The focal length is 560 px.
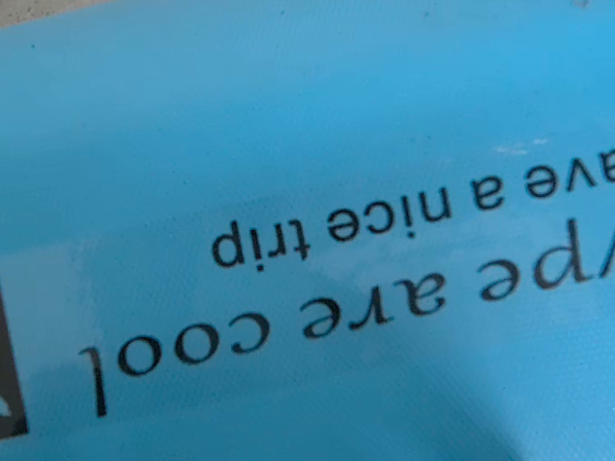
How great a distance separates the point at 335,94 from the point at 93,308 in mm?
55

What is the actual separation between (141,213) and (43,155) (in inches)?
0.81

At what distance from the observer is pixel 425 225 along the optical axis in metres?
0.10

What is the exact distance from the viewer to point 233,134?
97 millimetres

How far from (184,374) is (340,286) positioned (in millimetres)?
31

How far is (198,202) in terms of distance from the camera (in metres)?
0.10

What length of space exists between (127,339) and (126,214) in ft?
0.07

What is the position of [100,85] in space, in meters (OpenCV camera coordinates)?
(-0.039, -0.025, 0.098)

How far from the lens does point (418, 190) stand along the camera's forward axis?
9.9 centimetres

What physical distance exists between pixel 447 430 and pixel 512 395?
1.3 centimetres

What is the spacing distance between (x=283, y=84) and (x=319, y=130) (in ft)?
0.03

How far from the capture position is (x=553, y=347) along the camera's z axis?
0.10 metres

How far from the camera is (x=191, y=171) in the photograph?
0.10 metres

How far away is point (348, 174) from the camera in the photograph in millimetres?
98

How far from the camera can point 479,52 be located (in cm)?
10.0

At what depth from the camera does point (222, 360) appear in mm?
99

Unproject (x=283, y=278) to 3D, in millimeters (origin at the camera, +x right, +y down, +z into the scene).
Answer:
(-5, 8, 98)

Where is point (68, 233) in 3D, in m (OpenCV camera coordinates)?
(-0.043, 0.001, 0.096)
